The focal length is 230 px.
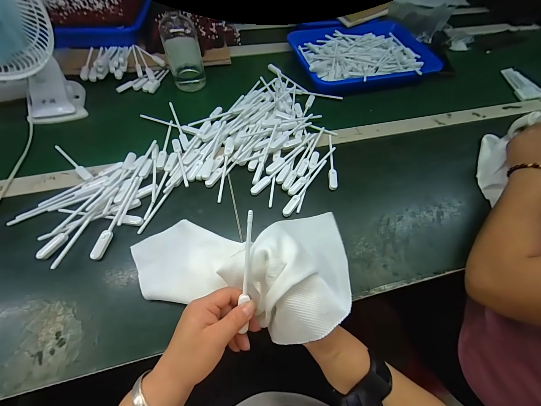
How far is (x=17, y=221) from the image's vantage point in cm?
37.1

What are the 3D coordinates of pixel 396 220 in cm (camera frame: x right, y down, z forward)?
(22.1, 3.1, 41.0)

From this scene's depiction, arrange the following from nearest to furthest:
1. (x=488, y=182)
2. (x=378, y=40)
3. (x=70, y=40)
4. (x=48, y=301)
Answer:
(x=48, y=301), (x=488, y=182), (x=70, y=40), (x=378, y=40)

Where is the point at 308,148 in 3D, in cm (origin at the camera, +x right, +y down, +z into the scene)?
(7.9, -11.3, 48.0)

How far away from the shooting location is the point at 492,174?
0.462 meters

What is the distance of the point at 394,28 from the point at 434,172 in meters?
0.552

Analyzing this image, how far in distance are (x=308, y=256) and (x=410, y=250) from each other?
0.204m

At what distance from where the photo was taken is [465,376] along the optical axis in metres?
0.463

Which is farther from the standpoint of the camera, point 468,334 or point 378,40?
point 378,40

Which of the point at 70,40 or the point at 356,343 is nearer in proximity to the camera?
the point at 356,343

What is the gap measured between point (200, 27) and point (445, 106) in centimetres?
76.4

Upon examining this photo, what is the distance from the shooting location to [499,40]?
0.795 metres

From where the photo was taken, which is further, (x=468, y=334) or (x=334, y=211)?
(x=468, y=334)

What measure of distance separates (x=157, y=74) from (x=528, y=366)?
93.3 cm

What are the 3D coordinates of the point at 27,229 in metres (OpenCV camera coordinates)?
(-0.388, 0.042, 0.372)

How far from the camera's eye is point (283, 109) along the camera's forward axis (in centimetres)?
51.7

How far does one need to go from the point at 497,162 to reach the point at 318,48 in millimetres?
520

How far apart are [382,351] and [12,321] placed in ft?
2.844

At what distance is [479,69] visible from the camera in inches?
29.21

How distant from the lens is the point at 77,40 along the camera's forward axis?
1.951ft

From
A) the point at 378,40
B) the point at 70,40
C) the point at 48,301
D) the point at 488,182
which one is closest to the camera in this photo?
the point at 48,301

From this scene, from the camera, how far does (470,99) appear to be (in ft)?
2.259

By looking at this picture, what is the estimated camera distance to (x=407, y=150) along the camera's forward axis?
502 mm
